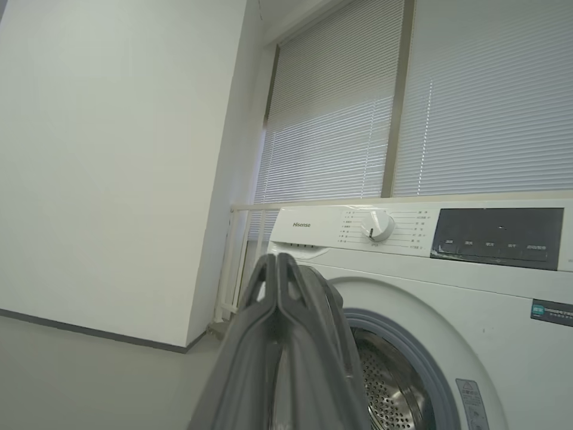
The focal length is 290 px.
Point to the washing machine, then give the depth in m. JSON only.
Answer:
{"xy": [482, 298], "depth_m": 0.387}

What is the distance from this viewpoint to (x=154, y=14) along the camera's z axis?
1.71 metres

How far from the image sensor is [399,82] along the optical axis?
54.89 inches

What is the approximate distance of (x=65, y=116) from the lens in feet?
5.53

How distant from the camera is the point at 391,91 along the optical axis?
4.694 feet

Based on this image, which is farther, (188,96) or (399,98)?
(188,96)

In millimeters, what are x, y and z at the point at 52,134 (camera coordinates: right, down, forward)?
(-1441, -495, 1684)

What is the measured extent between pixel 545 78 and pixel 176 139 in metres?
1.70

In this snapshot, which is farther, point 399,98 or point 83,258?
point 83,258

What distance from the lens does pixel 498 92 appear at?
1119 millimetres

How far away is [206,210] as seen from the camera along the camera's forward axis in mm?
1732

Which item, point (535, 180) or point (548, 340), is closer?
point (548, 340)

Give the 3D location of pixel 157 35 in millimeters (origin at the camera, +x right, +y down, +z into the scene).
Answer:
(-783, -1092, 1708)

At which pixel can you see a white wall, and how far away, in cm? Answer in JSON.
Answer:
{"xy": [94, 180], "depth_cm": 170.0}

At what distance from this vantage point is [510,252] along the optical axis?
0.38 metres

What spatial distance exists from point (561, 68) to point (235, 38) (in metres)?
1.54

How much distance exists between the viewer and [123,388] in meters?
1.21

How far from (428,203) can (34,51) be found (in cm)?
239.3

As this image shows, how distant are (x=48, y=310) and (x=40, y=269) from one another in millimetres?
258
